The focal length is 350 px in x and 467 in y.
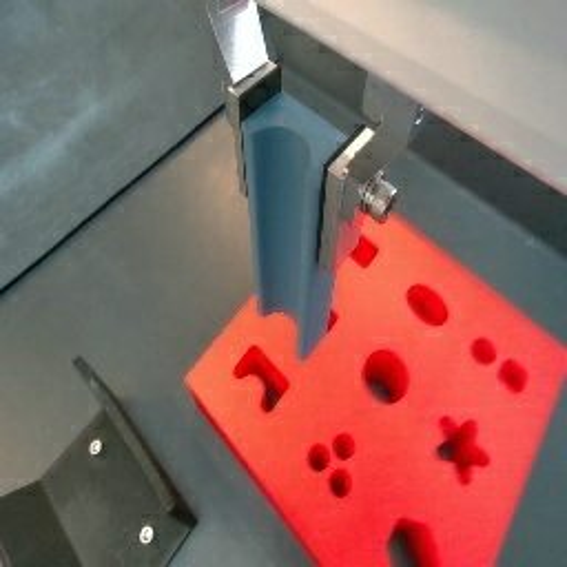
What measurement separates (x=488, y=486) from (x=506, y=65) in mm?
255

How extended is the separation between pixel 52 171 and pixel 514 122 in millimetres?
463

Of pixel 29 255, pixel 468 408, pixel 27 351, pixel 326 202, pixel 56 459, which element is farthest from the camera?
pixel 29 255

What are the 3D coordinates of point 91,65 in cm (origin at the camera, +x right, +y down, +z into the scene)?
(-22.7, -20.0, 41.9)

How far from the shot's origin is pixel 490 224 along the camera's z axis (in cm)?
40.5

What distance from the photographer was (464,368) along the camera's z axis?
280mm

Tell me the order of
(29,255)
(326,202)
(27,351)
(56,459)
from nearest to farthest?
(326,202) < (56,459) < (27,351) < (29,255)

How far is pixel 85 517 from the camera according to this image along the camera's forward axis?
27.9cm

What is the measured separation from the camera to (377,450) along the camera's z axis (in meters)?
0.256

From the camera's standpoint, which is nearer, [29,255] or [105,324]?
[105,324]

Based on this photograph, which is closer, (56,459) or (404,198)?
(56,459)

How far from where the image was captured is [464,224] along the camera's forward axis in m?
0.406

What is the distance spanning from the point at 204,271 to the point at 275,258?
22.9 cm

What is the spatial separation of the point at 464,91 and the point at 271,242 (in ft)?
0.351

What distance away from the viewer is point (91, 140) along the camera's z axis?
1.378 ft

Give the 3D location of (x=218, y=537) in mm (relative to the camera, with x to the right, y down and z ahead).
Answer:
(-48, 154, 278)

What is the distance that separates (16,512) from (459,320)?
37.8cm

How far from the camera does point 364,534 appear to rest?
0.233m

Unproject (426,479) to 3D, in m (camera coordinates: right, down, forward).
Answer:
(0.107, 0.106, 0.247)

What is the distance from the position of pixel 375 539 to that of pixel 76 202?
0.410 m

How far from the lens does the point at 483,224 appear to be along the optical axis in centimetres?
40.5

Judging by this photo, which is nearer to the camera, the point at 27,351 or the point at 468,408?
the point at 468,408

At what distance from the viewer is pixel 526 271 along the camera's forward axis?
1.237 ft
